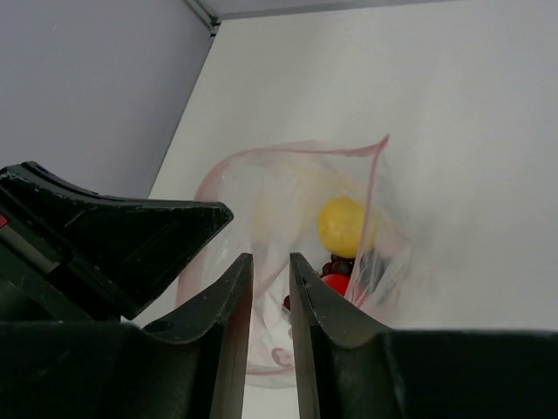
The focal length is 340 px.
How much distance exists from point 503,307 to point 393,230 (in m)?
0.151

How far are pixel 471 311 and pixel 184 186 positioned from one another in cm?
52.9

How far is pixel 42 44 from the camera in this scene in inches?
22.56

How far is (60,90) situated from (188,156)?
252 mm

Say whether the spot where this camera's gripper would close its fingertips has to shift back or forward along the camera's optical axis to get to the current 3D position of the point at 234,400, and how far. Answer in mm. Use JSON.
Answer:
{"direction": "back", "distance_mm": 58}

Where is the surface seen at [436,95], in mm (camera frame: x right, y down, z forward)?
(225, -167, 485)

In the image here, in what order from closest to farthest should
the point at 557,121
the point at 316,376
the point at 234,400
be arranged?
the point at 316,376
the point at 234,400
the point at 557,121

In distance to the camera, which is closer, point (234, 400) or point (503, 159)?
point (234, 400)

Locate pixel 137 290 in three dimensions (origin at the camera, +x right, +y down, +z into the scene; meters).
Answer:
(-0.081, 0.044, 0.193)

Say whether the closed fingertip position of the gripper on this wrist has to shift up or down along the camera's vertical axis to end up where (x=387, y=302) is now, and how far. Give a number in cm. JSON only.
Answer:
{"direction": "down", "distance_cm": 9.6}

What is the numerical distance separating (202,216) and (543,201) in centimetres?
39.4

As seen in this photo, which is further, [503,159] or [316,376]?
[503,159]

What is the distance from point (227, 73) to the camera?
717mm

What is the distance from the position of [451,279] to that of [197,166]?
19.23 inches

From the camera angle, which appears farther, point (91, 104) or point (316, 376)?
point (91, 104)

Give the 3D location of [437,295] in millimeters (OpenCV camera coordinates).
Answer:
(193, 101, 414)

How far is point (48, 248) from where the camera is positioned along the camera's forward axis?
0.161 meters

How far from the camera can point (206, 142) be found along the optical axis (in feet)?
2.255

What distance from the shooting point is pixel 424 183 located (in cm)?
45.9

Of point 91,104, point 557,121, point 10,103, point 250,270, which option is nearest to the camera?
point 250,270

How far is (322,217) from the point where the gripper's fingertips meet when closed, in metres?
0.270

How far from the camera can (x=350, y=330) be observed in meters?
0.070

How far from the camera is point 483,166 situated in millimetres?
430

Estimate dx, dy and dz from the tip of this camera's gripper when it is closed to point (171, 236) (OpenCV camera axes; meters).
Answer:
(-0.061, -0.005, 0.056)

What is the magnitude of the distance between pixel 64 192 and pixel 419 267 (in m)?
0.396

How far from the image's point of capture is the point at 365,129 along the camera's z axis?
52.4cm

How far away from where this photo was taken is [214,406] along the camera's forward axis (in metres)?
0.066
